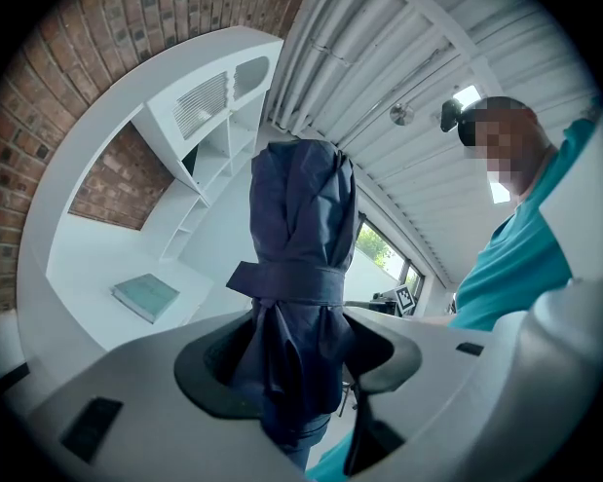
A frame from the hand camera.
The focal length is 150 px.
Depth to the umbrella, please. Round it. Spell it out. Don't guess: give 'None' if it isn't shown.
Four inches
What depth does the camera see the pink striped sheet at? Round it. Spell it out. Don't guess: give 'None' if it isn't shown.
None
Give the pixel coordinates of the strap. Don't guess: give 'None' if it isn't shown.
(291, 282)
For the surface at (227, 256) and the surface at (332, 220), which is farther from the camera?
The surface at (227, 256)
